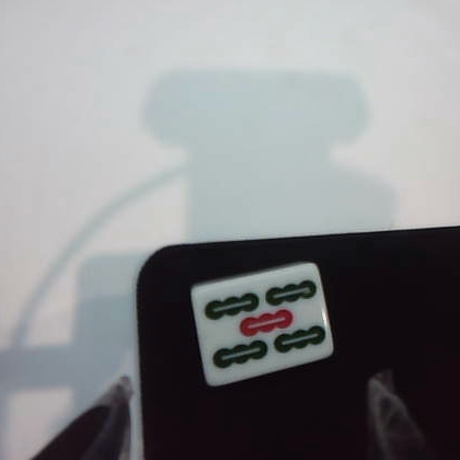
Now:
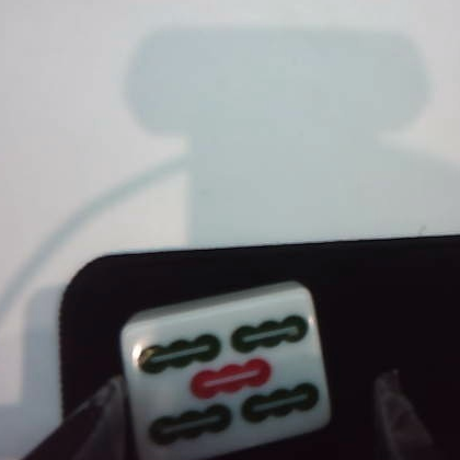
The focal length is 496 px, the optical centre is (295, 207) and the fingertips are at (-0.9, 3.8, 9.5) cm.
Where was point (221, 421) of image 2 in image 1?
[261, 351]
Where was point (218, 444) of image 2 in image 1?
[259, 367]
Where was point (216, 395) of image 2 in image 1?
[257, 334]
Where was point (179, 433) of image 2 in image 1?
[233, 359]
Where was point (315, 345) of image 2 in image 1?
[322, 300]
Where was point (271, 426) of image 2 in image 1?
[294, 355]
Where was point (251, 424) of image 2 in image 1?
[281, 353]
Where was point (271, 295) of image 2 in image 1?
[290, 268]
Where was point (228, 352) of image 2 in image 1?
[264, 305]
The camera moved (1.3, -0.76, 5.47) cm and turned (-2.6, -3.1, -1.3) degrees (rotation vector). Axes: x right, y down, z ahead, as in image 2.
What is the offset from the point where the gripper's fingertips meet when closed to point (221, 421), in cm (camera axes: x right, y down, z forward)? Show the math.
Same point in image 1: (261, 351)
Lens distortion: small
With the camera's turn undone = (261, 351) rotated by (2.6, 3.1, 1.3) degrees = (285, 326)
Parallax in y = 326 - 421 = -95 px
Pixels from centre = 326 - 207 = 119 px
Depth = (focal length * move down - pixels from centre * move ahead) / parallax = (496 * (-0.76) - 119 * 5.47) / (-95) = (-376.96 - 650.93) / (-95) = -1027.89 / (-95) = 10.8 cm
Right of the camera = (x - centre x) * depth / focal length = (221 - 295) * 10.8 / 496 = -1.6 cm
Down from the camera = (y - centre y) * depth / focal length = (421 - 207) * 10.8 / 496 = 4.7 cm
Offset = (right, down, depth) - fingertips = (-1.6, 4.7, 10.8) - (-0.9, 3.8, 9.5) = (-0.7, 0.9, 1.3) cm
Would closing now pinch that exact spot? maybe
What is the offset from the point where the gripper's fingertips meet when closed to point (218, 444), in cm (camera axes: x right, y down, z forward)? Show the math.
Same point in image 1: (259, 367)
Lens distortion: small
With the camera's turn undone = (259, 367) rotated by (2.6, 3.1, 1.3) degrees = (283, 342)
Parallax in y = 342 - 444 = -102 px
Pixels from centre = 342 - 207 = 135 px
Depth = (focal length * move down - pixels from centre * move ahead) / parallax = (496 * (-0.76) - 135 * 5.47) / (-102) = (-376.96 - 738.45) / (-102) = -1115.41 / (-102) = 10.9 cm
Right of the camera = (x - centre x) * depth / focal length = (218 - 295) * 10.9 / 496 = -1.7 cm
Down from the camera = (y - centre y) * depth / focal length = (444 - 207) * 10.9 / 496 = 5.2 cm
Offset = (right, down, depth) - fingertips = (-1.7, 5.2, 10.9) - (-0.9, 3.8, 9.5) = (-0.8, 1.4, 1.4) cm
Would closing now pinch that exact spot? no
